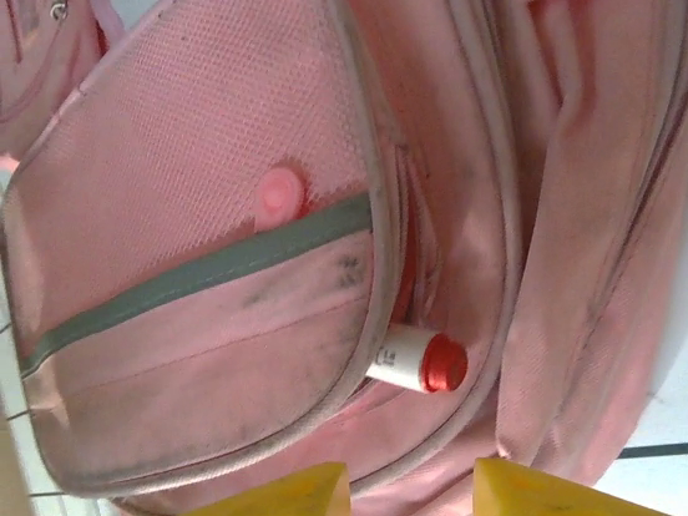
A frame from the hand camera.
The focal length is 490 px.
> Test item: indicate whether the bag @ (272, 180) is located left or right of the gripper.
left
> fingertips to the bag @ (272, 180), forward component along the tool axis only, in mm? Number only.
70
